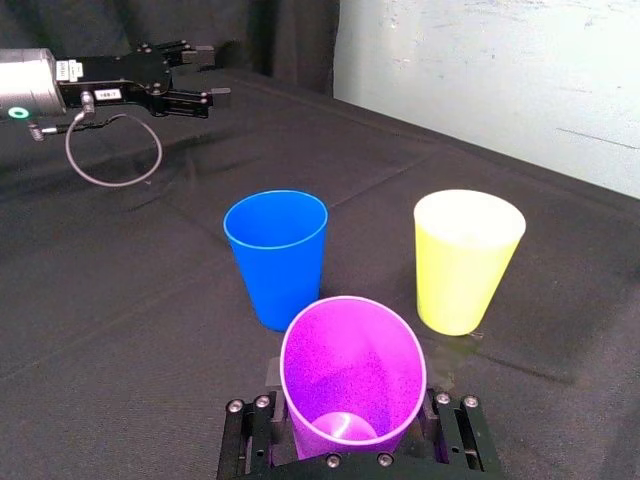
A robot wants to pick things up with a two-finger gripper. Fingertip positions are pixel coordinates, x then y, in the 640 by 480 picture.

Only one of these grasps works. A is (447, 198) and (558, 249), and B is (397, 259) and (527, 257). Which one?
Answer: B

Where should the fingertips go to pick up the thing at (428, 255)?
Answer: [[394, 239], [531, 269]]

